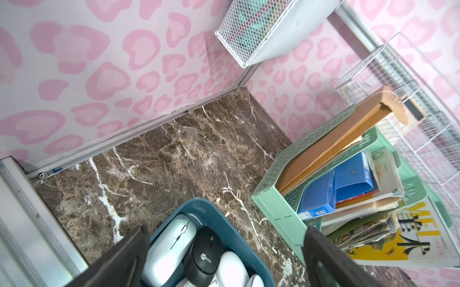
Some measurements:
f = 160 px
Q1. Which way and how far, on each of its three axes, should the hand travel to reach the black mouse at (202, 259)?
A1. For the tool tip to get to the black mouse at (202, 259), move it 0.04 m left, 0.21 m down and 0.10 m forward.

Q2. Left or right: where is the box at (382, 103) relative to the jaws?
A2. Horizontally, the box at (382, 103) is offset from the gripper to the right.

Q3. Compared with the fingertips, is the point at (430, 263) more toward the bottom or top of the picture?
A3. The point at (430, 263) is closer to the bottom edge than the fingertips.

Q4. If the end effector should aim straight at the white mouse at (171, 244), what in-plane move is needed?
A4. Getting the TCP in line with the white mouse at (171, 244) takes 0.09 m left and 0.19 m down.

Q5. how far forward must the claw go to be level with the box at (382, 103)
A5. The forward offset of the box at (382, 103) from the gripper's fingertips along the tool axis is 0.17 m.

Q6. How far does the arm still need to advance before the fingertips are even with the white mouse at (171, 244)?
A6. The approach-axis offset between the TCP and the white mouse at (171, 244) is 0.11 m.

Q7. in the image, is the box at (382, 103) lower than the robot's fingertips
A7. No.

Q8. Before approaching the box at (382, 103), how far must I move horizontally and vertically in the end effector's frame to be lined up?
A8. Aligning the claw with the box at (382, 103) in the gripper's frame takes 0.23 m right and 0.03 m up.

